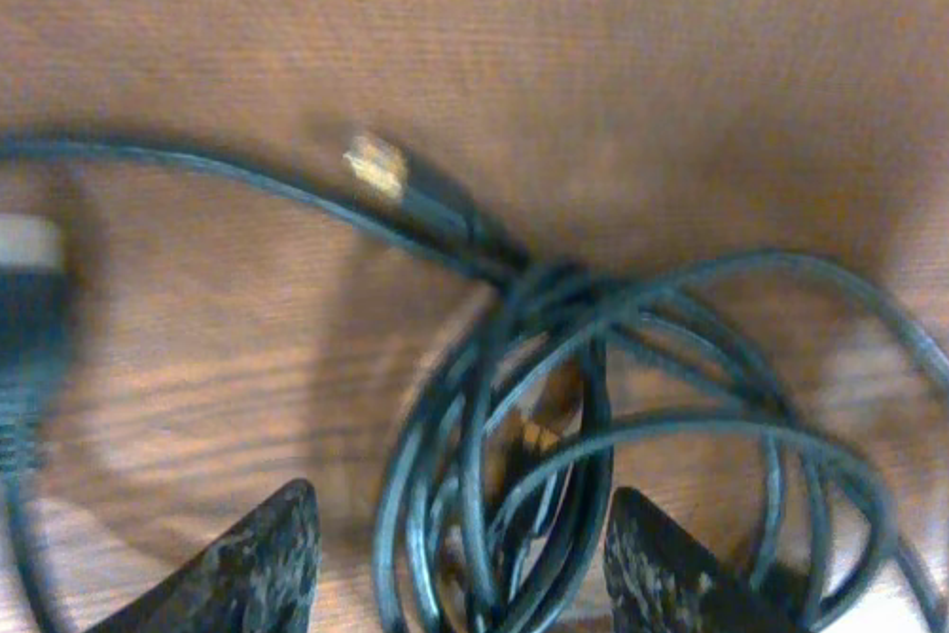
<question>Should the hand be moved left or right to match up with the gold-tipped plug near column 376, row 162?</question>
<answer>Left</answer>
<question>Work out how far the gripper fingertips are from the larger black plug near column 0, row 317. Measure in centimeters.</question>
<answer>11.7cm</answer>
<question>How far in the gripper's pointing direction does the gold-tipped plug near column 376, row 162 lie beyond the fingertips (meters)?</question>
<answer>0.091m</answer>
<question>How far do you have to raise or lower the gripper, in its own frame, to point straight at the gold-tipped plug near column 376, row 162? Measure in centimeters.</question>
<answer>3.3cm up</answer>
